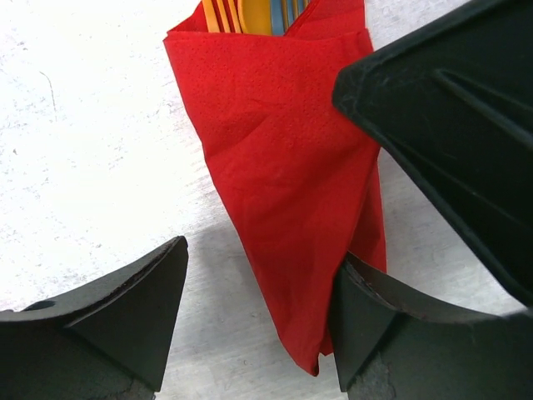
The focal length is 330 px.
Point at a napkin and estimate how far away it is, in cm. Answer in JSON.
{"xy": [293, 170], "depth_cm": 12.3}
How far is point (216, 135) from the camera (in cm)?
13.2
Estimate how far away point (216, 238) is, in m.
0.166
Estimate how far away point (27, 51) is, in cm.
16.3
